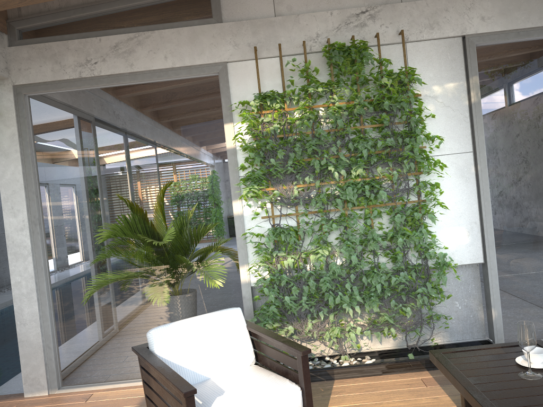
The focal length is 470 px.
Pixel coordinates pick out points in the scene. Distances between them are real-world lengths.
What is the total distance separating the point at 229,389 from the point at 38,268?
2230mm

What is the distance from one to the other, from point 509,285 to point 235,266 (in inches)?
91.7

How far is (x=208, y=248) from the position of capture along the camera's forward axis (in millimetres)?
4024

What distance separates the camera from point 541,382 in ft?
7.89

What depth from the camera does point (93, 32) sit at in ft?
13.0

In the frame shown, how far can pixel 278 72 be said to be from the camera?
396 centimetres

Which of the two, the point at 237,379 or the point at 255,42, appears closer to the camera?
the point at 237,379

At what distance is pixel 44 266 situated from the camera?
4.03 m

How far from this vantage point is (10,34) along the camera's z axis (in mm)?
3976

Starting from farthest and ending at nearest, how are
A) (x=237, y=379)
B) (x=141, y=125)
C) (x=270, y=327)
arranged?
(x=141, y=125) → (x=270, y=327) → (x=237, y=379)

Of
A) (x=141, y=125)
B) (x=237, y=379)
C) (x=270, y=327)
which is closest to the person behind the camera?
(x=237, y=379)

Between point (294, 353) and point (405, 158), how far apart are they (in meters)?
1.85

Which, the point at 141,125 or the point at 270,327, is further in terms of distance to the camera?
the point at 141,125

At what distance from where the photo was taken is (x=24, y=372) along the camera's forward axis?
402 cm

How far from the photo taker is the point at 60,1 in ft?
13.1

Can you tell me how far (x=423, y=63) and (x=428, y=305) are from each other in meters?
2.02

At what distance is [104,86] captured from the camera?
4.01 metres

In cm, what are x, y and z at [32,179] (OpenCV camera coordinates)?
(-203, -20, 400)

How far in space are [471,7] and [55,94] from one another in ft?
11.7

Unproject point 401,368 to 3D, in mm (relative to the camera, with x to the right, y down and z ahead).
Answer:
(1016, 1294, 3684)

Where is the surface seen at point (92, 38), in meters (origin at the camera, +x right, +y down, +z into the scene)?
(-1.51, -1.38, 3.95)

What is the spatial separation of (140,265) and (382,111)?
2.41m

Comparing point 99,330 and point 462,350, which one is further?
point 99,330
